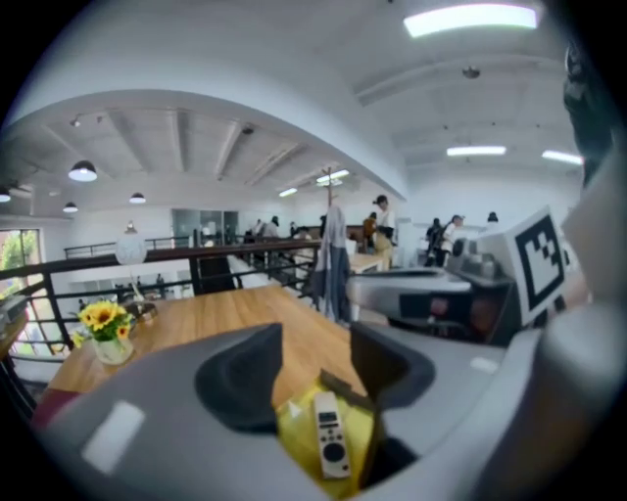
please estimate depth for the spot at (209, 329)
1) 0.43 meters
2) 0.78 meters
1)
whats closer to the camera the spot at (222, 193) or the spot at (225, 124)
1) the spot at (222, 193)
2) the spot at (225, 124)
2)
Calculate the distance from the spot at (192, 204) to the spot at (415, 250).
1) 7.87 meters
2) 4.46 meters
1)
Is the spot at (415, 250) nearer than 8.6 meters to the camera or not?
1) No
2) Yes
2)
